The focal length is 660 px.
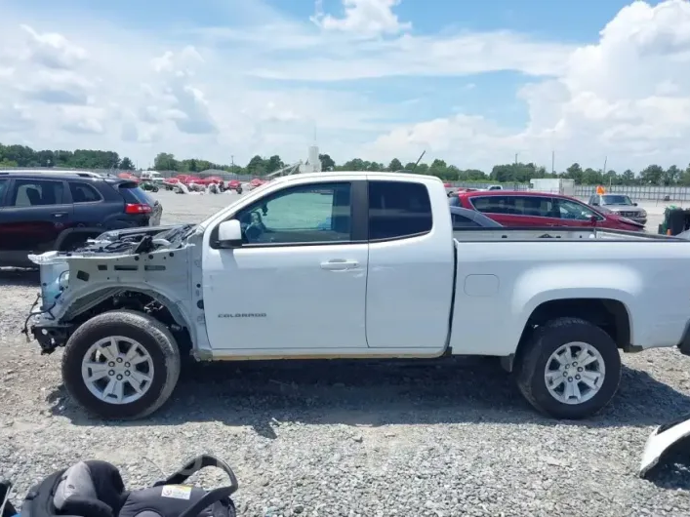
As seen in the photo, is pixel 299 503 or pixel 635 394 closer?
pixel 299 503

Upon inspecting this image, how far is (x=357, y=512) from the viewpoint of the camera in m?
3.74

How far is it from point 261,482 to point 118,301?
81.8 inches

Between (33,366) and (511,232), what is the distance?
192 inches

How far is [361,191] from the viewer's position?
5.20 metres

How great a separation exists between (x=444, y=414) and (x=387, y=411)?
1.49 ft

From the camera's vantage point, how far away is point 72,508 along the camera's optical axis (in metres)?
2.88

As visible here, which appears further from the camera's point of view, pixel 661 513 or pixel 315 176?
pixel 315 176

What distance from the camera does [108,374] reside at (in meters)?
5.00

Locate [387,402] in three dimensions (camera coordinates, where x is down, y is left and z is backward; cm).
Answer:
(121, -36, -555)

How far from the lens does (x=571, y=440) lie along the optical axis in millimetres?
4793

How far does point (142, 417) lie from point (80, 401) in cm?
47

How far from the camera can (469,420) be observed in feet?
16.8

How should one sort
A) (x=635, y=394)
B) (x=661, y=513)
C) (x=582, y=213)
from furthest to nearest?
1. (x=582, y=213)
2. (x=635, y=394)
3. (x=661, y=513)

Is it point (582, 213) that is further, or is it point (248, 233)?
point (582, 213)

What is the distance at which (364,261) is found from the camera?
5.00 metres

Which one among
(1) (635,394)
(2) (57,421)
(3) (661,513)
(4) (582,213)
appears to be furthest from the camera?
(4) (582,213)

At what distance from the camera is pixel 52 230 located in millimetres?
9940

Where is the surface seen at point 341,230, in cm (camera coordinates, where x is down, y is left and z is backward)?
(-22, 3, -514)

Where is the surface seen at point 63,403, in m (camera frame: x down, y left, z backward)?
(1.17, 2.28, -5.36)

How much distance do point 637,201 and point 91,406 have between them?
6486cm

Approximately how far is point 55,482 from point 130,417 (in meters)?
1.96

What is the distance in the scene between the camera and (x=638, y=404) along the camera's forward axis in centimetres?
564
